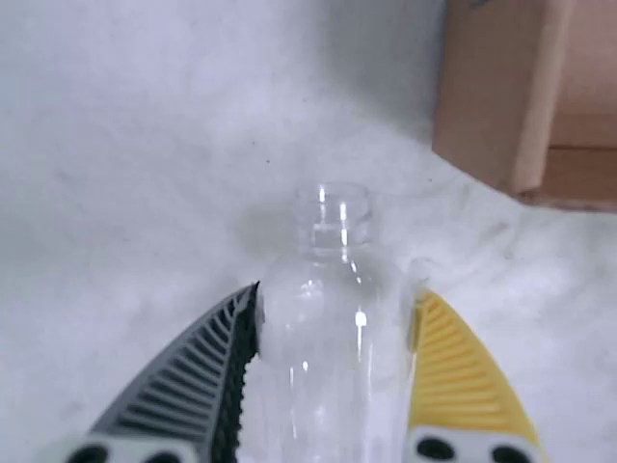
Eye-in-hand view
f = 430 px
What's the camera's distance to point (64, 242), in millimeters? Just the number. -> 133
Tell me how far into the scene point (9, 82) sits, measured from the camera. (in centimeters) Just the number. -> 11.9
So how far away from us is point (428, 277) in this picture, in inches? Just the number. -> 5.3
